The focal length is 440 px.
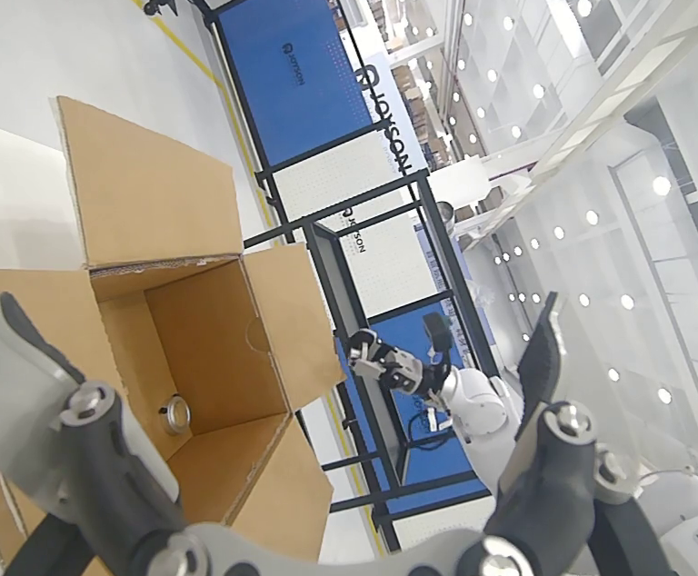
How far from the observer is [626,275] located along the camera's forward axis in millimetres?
5460

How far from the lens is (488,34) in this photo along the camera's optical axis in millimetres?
5236

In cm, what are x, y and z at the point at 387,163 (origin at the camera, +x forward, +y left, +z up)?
(328.6, -29.3, 94.6)

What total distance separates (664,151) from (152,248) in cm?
568.6

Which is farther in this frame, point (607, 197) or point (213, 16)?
point (607, 197)

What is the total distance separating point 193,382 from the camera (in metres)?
0.607

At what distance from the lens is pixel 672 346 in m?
5.066

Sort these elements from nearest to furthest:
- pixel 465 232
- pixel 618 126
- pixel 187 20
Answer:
pixel 187 20 → pixel 618 126 → pixel 465 232

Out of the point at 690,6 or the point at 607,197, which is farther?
the point at 607,197

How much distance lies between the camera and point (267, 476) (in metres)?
0.454

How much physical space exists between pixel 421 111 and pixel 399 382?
18.556 ft

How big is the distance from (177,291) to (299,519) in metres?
0.335

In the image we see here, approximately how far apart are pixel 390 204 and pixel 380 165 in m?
0.306

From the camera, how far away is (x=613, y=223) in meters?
5.434

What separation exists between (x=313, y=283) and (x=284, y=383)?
0.544ft

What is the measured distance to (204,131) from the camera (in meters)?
2.696

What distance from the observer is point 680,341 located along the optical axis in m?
5.036

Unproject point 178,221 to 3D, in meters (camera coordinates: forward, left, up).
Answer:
(0.413, 0.165, 0.064)

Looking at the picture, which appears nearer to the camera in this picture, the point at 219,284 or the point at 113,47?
the point at 219,284

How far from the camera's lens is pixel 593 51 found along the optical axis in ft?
14.639

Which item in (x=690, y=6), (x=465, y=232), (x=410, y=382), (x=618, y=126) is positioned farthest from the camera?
(x=465, y=232)

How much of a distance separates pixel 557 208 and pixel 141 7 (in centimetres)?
554.4

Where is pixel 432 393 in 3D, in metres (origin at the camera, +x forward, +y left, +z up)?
(0.720, -0.136, -0.173)
